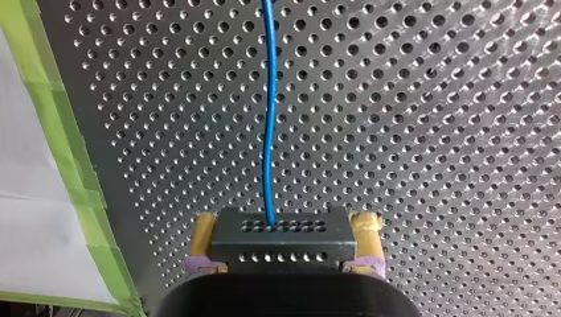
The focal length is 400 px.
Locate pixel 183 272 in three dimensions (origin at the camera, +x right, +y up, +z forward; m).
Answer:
(-0.126, -0.131, 0.507)

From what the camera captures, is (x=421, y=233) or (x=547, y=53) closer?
(x=547, y=53)

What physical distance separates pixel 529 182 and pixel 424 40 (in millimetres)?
170

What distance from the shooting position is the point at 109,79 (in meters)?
0.355

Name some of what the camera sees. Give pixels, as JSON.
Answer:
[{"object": "black connector block", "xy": [282, 241]}, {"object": "blue cable", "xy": [269, 132]}]

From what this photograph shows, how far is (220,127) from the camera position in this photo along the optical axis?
0.369 meters

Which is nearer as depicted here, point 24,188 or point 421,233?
point 421,233

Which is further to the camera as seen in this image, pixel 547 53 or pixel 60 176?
pixel 60 176

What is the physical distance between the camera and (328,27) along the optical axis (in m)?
0.304

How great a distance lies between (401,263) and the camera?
0.446m

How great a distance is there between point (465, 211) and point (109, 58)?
1.168ft

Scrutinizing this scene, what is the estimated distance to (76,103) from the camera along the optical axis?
14.81 inches

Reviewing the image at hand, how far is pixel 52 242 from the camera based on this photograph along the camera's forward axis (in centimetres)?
51.2

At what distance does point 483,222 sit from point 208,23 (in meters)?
0.315

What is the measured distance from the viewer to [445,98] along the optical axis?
32.2cm

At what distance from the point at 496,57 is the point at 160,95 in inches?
10.85

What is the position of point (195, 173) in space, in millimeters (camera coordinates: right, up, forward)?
(-89, -4, 407)

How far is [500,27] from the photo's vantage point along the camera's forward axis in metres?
0.285
